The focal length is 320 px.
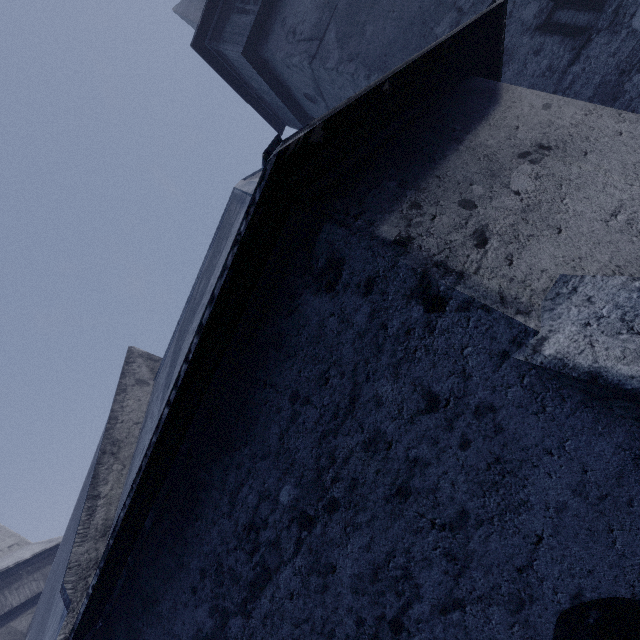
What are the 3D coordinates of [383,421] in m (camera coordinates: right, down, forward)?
(0.51, 0.81, 2.56)

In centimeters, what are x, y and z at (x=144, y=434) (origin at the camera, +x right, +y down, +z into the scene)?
(-334, 218, 609)

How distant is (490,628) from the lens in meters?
2.22

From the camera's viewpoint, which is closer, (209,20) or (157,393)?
(157,393)

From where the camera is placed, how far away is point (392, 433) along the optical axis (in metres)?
2.53

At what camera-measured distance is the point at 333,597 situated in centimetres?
276

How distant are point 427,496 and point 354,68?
857 centimetres

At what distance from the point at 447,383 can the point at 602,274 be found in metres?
1.37

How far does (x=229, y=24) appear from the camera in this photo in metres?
8.43

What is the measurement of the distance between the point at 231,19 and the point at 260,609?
12.1 meters

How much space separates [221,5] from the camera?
8570mm

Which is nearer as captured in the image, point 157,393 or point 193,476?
point 193,476

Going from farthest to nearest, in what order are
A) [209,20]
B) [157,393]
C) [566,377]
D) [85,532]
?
[209,20]
[157,393]
[85,532]
[566,377]

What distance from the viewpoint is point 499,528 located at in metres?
2.20

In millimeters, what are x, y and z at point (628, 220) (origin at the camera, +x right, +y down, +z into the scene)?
(2508, -809, 2602)

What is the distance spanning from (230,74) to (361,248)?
10417 millimetres

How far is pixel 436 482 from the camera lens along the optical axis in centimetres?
238

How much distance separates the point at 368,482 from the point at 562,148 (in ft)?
12.1

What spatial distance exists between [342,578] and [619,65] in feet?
27.2

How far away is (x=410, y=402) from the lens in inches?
97.3

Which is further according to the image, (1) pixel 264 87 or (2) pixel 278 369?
(1) pixel 264 87

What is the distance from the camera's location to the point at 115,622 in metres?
4.14

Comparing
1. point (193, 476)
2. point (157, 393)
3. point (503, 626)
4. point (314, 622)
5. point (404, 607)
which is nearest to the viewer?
point (503, 626)
